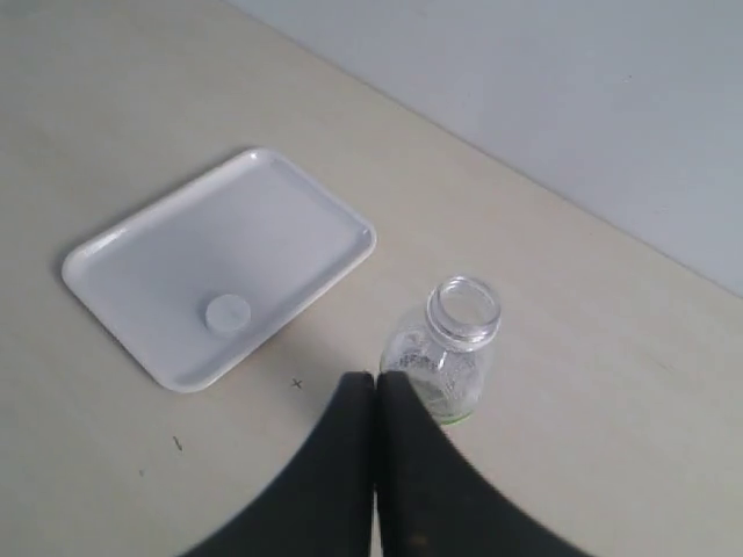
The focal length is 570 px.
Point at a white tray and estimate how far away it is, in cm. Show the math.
Pixel: (194, 279)
Endpoints: (117, 338), (312, 180)
Apparent size = √((312 - 117)² + (338 - 180)²) = 251 px
Real size ≈ 26.1 cm
Depth = focal length · real size / apparent size = 570 · 26.1 / 251 = 59.3 cm
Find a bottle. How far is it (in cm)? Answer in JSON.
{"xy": [442, 345], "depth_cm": 31.6}
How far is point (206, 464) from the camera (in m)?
0.455
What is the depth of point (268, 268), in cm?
57.0
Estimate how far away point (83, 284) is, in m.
0.534
